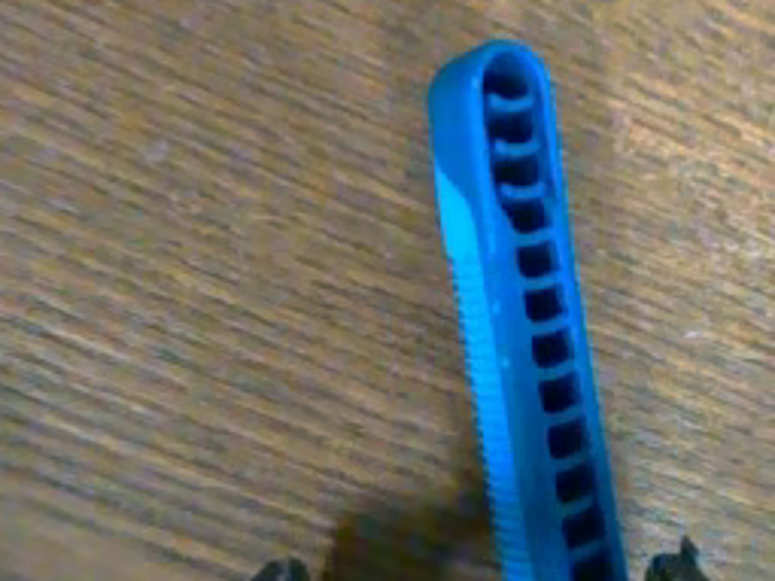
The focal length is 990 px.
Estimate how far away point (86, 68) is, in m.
0.102
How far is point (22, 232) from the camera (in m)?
0.099
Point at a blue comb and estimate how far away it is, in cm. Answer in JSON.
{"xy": [493, 123], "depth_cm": 10.0}
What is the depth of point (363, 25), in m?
0.107
